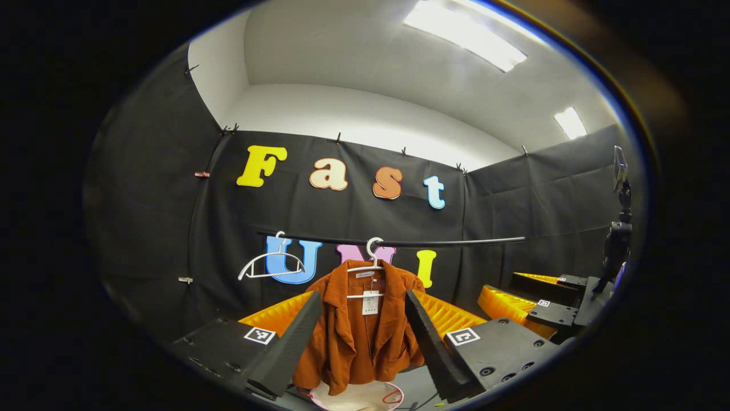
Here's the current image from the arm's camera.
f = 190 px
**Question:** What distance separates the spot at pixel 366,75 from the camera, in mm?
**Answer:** The spot at pixel 366,75 sits about 1676 millimeters away.

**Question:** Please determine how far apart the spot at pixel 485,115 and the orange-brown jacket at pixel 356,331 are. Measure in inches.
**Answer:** It's about 108.5 inches.

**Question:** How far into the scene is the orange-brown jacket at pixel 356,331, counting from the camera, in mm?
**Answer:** About 426 millimeters from the camera.

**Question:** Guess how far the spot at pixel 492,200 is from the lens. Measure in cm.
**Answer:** I'd estimate 100.4 centimeters.

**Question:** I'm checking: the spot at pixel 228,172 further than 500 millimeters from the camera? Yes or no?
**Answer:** Yes

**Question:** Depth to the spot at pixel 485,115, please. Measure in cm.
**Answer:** I'd estimate 171.8 centimeters.

